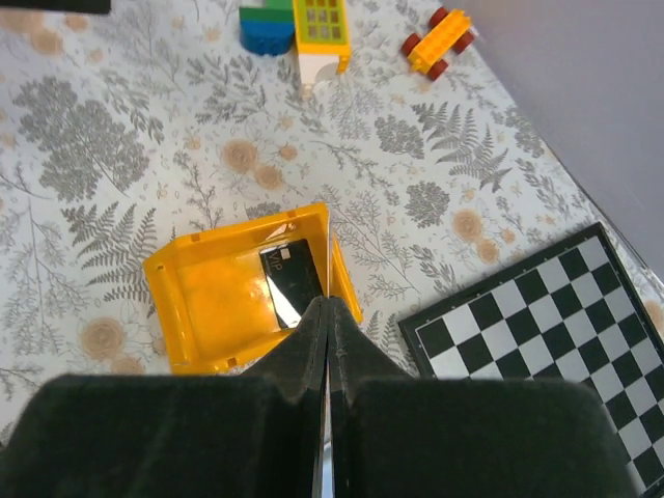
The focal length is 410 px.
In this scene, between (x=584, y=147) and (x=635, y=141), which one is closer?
(x=635, y=141)

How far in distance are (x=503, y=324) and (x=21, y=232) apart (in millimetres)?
523

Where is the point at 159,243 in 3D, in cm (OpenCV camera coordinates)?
(-18.2, -1.0, 42.5)

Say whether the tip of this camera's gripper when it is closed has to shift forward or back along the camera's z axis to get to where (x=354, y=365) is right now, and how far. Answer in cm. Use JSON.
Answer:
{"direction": "back", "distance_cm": 6.4}

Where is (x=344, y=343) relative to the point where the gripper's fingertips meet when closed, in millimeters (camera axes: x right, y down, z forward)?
(4, 2, -51)

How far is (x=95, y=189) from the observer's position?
0.422m

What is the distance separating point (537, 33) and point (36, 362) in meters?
0.662

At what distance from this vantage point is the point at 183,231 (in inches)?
17.04

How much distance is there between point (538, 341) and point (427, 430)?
1.679ft

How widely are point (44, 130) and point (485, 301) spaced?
516mm

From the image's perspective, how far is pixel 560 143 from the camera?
558 millimetres

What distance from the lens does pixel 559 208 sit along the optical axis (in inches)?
21.52

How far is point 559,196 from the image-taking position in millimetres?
550

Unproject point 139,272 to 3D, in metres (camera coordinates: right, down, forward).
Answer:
(-0.198, 0.020, 0.415)

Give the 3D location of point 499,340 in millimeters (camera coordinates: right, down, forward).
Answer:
(192, 101, 465)

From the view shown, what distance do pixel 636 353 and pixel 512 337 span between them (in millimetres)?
177

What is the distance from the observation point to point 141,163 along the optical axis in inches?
17.21

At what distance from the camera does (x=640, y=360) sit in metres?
0.502

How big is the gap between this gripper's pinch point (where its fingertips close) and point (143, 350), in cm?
32.3

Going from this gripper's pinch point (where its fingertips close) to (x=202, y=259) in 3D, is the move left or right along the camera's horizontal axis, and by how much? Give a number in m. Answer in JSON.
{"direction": "left", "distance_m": 0.132}

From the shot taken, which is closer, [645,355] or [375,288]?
[375,288]

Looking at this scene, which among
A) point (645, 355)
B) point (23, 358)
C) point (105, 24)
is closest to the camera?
point (23, 358)

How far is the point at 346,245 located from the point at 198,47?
0.292 metres

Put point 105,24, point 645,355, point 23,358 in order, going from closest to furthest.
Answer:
point 23,358
point 105,24
point 645,355

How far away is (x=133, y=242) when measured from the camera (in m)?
0.420

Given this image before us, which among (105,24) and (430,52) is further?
(430,52)

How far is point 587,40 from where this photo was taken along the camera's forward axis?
459mm
